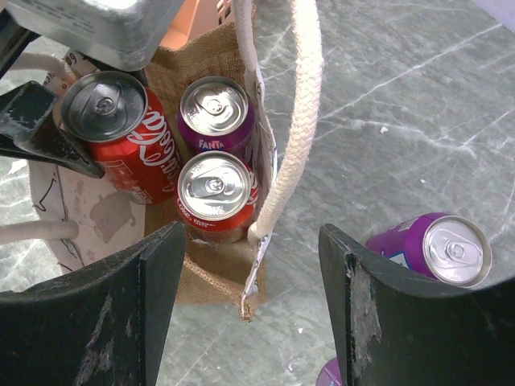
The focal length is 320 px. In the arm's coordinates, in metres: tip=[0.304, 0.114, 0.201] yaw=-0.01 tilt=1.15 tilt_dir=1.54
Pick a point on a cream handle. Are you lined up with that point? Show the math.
Cream handle: pixel (302, 121)
Going straight down, the gripper lands at: (255, 235)
Offset right in the image ≈ 0.017 m
Offset up in the image ≈ 0.035 m
Image right, in the arm's axes = (cos(yaw), sin(yaw)) = (cos(-0.01), sin(-0.01)) = (1.000, -0.010)
Image up, in the arm's axes = (-sin(yaw), cos(yaw)) = (0.010, 1.000)
Move = offset right · image right + offset up · image up = 0.017 · (1.000, -0.010) + 0.035 · (0.010, 1.000) = (0.017, 0.035) m
Target = tip + move = (0.304, 0.114) + (0.017, 0.035) = (0.321, 0.149) m
Distance to move = √(0.017² + 0.035²) = 0.039 m
Lined up (within 0.02 m)? 0.039 ≥ 0.02, so no
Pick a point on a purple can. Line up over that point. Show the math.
Purple can: pixel (443, 254)
Going straight down, the gripper lands at: (255, 235)
Offset right in the image ≈ 0.144 m
Offset up in the image ≈ -0.007 m
Image right, in the arm's axes = (cos(yaw), sin(yaw)) = (cos(-0.01), sin(-0.01)) = (1.000, -0.010)
Image up, in the arm's axes = (-sin(yaw), cos(yaw)) = (0.010, 1.000)
Move = offset right · image right + offset up · image up = 0.144 · (1.000, -0.010) + (-0.007) · (0.010, 1.000) = (0.144, -0.008) m
Target = tip + move = (0.304, 0.114) + (0.144, -0.008) = (0.448, 0.106) m
Distance to move = √(0.144² + (-0.008)²) = 0.144 m
Lined up to begin with (within 0.02 m)? 0.144 ≥ 0.02, so no
